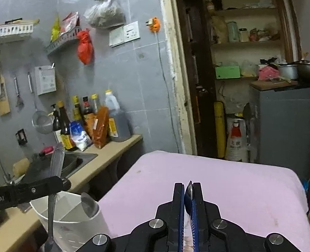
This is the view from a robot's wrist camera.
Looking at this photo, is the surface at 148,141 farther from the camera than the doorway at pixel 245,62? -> No.
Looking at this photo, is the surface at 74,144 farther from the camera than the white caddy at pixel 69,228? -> Yes.
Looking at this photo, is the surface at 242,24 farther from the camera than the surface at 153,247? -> Yes.
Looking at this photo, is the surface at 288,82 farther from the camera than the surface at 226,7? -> No.
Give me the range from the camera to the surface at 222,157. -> Around 173.4 cm.
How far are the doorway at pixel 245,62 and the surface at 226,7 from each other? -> Around 68.0 cm.
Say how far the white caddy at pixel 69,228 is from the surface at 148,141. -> Around 71.2 cm.
